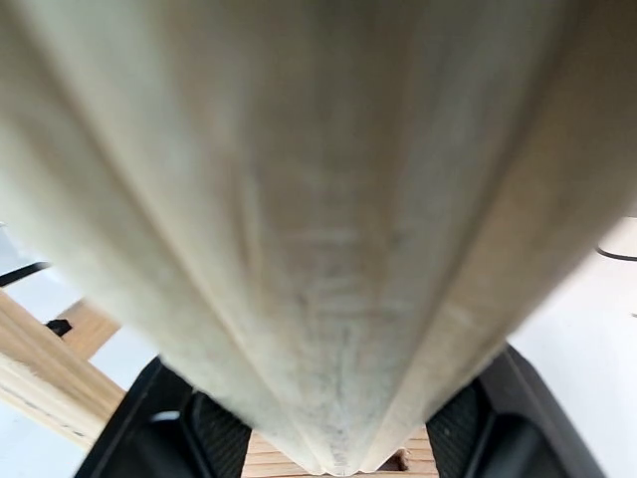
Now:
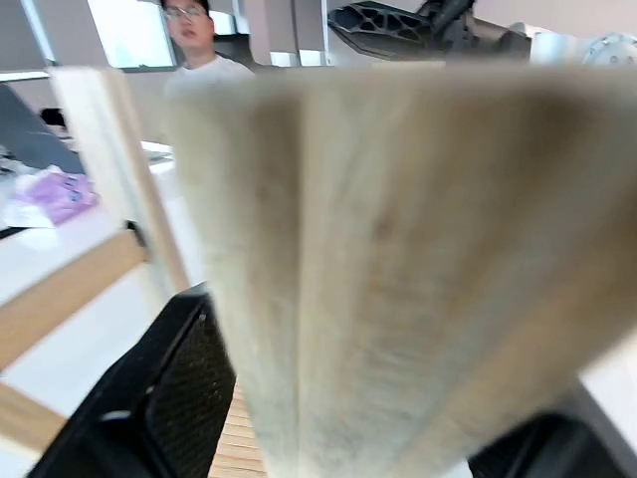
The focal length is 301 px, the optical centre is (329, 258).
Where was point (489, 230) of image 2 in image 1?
out of view
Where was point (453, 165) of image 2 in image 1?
out of view
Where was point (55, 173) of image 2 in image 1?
hidden
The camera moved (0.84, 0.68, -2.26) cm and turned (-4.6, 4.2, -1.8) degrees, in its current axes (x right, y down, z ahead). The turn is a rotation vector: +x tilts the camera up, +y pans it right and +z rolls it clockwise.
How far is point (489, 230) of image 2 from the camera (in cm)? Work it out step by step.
Same point in image 1: out of view, so can't triangulate
Depth by eye ≈ 4.2 cm
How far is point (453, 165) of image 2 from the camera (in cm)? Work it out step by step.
Same point in image 1: out of view, so can't triangulate
Depth by eye ≈ 3.9 cm
